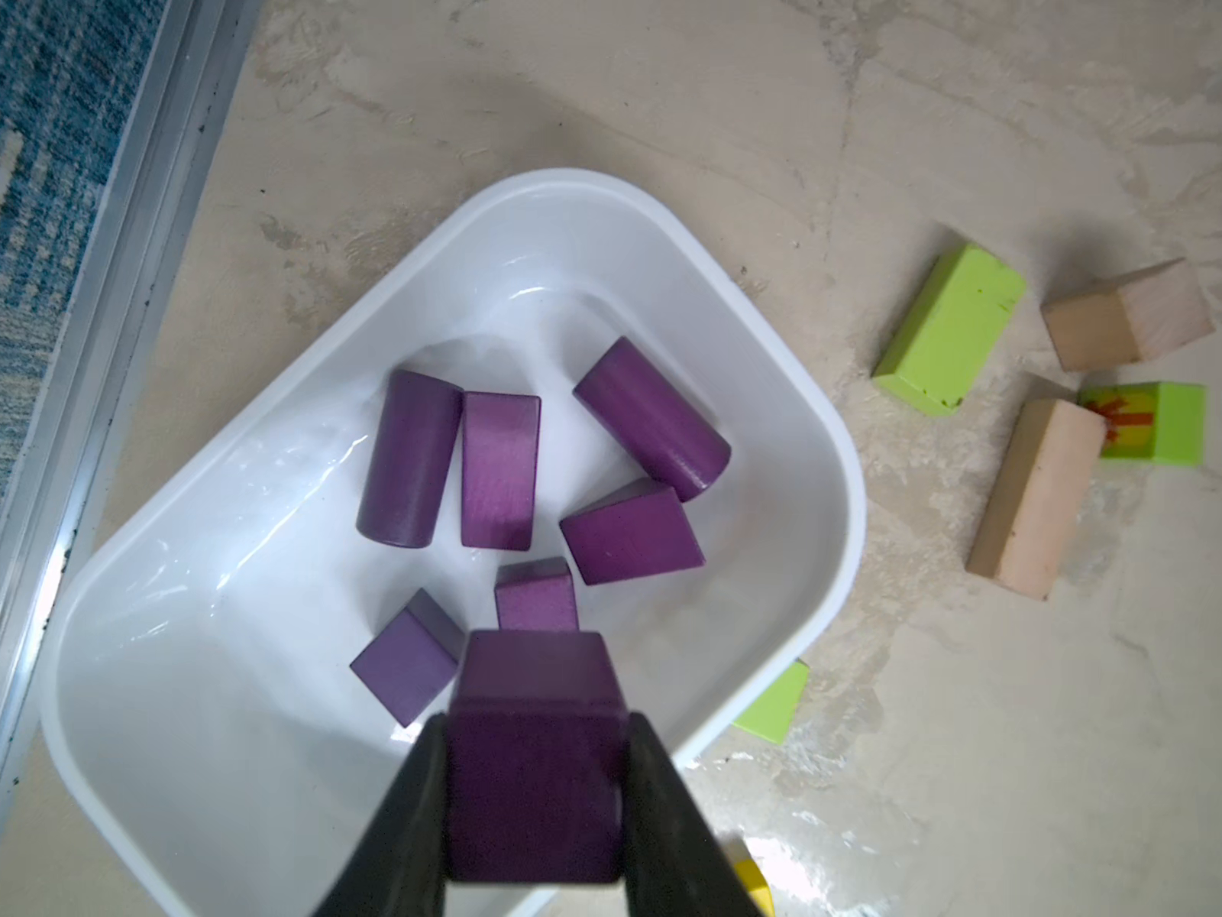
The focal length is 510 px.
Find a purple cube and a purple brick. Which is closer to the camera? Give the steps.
Purple cube: at (540, 714), depth: about 8.0 cm
Purple brick: at (677, 447), depth: about 18.9 cm
Depths: 8.0 < 18.9
Closer to the camera: purple cube
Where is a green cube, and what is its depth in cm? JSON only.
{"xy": [957, 319], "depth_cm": 20.6}
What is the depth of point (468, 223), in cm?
15.3
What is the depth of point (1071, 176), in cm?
22.2
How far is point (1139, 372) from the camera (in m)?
0.222
